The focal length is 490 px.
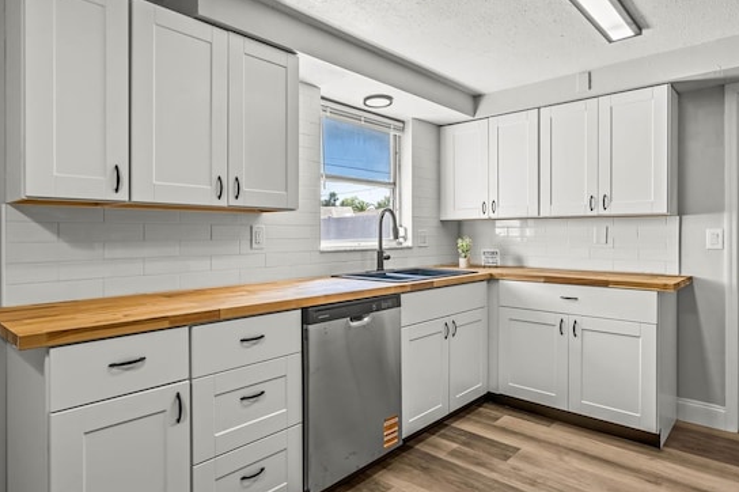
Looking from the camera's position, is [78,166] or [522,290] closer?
[78,166]

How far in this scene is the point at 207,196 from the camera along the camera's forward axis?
7.42 ft

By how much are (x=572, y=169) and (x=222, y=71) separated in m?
2.44

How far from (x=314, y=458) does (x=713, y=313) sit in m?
2.72

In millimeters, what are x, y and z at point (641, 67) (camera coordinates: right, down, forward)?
(1751, -1148, 3089)

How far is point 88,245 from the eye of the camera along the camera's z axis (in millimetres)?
2204

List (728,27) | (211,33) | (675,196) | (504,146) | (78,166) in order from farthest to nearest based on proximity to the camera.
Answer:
(504,146) > (675,196) > (728,27) > (211,33) > (78,166)

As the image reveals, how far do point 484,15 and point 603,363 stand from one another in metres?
2.16

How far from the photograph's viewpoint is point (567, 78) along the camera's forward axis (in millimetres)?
3410

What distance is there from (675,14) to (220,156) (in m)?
2.42

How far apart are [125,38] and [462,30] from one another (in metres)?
1.69

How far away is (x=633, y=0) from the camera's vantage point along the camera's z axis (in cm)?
236

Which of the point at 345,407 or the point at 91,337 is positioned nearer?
the point at 91,337

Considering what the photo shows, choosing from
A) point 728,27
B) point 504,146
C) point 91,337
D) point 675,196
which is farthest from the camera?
point 504,146

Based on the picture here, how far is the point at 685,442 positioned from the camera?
2878 millimetres

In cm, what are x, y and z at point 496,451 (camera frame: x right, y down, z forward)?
(73, 118, 275)

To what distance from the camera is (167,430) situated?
1748mm

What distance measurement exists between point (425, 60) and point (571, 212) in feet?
4.85

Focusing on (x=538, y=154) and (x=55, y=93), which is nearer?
(x=55, y=93)

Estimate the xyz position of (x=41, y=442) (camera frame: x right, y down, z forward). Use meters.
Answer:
(-1.02, 0.61, 1.55)

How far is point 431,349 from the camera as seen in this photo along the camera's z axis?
9.75 ft

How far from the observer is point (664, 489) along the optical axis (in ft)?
7.60

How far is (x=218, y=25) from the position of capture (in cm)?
228
